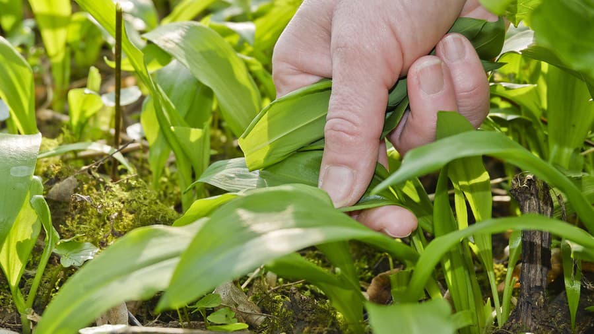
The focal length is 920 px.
the green plant stem at column 38, row 276 z-depth: 35.5 cm.
distance from camera to the folded green leaf bundle: 37.2 cm.
estimated 3D distance, the green plant stem at column 38, row 276 to pixel column 305, row 105: 12.5 cm.
d(the folded green leaf bundle at column 314, row 99, pixel column 445, row 81): 5.5 cm.
true distance pixel column 369, row 113 to pixel column 426, row 4: 4.8 cm.
pixel column 445, row 81 camera distance: 35.0 cm.
pixel column 369, row 113 distance to camera: 33.9 cm.
depth at pixel column 305, row 105: 37.0 cm.
